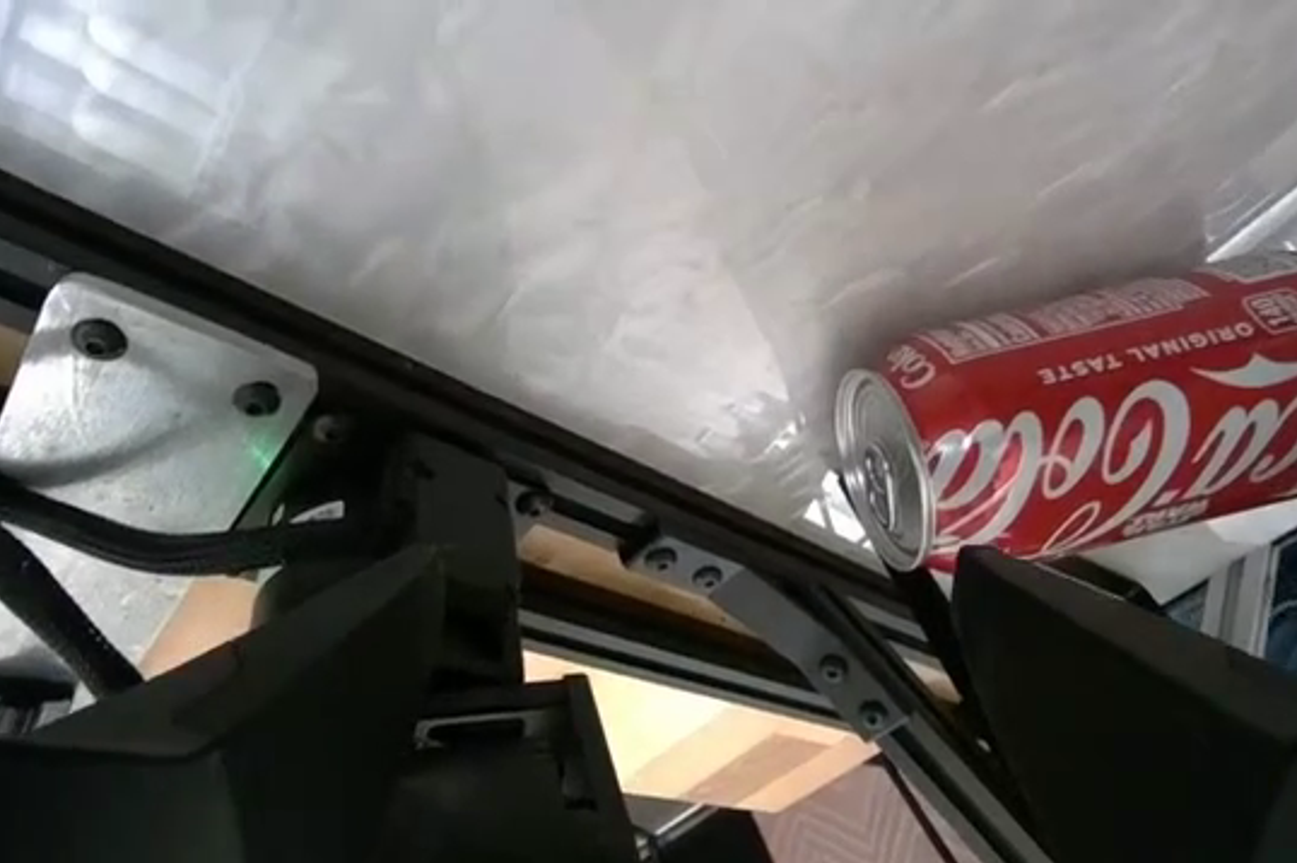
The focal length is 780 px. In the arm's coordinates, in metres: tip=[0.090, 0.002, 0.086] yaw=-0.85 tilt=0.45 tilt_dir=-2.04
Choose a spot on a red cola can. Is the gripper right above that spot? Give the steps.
Red cola can: pixel (1117, 413)
Spot straight below the gripper: (586, 230)
Error right in the image ≈ 0.119 m
Error up in the image ≈ -0.034 m
Image right, in the arm's axes = (cos(yaw), sin(yaw)) = (cos(-0.85), sin(-0.85)) = (0.660, -0.751)
Image up, in the arm's axes = (-sin(yaw), cos(yaw)) = (0.751, 0.660)
Move = error right × image right + error up × image up = 0.119 × (0.660, -0.751) + (-0.034) × (0.751, 0.660) = (0.053, -0.112) m
Goal = tip + move = (0.090, 0.002) + (0.053, -0.112) = (0.143, -0.110) m
Length of the move = √(0.053² + (-0.112)²) = 0.124 m
Lined up (within 0.02 m)? 0.124 ≥ 0.02, so no
